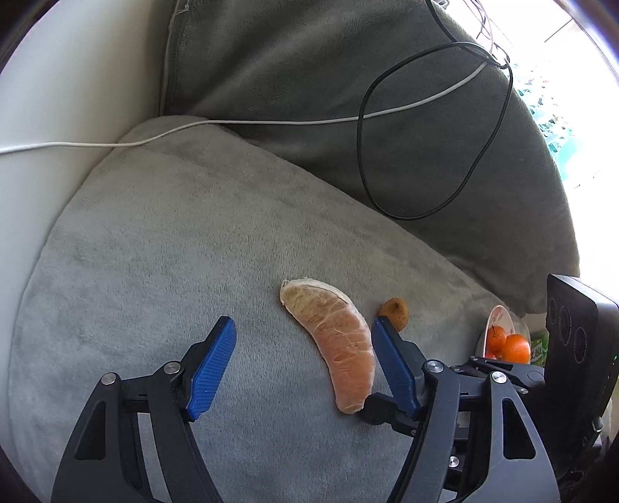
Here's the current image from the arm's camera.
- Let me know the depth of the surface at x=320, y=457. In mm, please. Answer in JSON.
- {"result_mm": 127}
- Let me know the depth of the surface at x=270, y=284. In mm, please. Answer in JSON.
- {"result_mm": 159}
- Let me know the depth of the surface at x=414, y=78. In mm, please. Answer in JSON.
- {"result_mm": 124}
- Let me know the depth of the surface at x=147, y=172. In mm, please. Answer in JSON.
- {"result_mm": 143}
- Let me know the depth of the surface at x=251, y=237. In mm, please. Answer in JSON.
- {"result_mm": 165}
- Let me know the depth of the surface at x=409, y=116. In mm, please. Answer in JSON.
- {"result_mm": 156}
